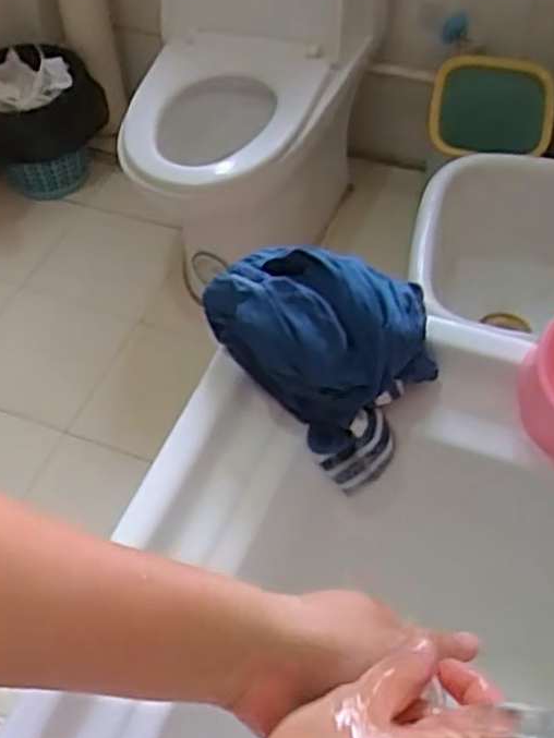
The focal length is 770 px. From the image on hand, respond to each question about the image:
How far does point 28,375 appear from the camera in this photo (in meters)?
1.782

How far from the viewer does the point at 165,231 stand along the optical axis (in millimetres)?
1872

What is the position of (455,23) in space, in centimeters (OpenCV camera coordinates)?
(37.8, -73.3, 169.5)

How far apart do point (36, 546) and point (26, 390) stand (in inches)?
60.58

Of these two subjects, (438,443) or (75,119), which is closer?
(438,443)

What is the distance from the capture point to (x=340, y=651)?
33.3 cm

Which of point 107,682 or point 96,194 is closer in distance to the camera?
point 107,682

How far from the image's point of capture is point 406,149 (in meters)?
1.953

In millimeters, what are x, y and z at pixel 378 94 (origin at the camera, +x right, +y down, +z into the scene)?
(236, -636, 1839)

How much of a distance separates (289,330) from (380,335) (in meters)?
0.060

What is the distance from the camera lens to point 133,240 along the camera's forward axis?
1.844 meters

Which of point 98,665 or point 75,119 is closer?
point 98,665

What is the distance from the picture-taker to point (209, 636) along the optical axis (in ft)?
1.074

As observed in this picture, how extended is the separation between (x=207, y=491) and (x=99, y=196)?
60.09 inches

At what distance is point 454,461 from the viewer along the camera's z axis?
0.560 m

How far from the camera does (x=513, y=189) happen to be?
1352 millimetres

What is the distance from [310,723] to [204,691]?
0.065m

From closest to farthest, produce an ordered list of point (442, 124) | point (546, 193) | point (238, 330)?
point (238, 330)
point (546, 193)
point (442, 124)

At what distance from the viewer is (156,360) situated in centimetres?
173.7

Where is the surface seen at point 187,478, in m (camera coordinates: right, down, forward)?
(-0.061, 0.075, 0.524)

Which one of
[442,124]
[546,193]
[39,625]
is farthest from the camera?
[442,124]

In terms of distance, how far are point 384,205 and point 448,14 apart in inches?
19.36

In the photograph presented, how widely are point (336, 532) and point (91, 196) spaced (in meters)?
1.555
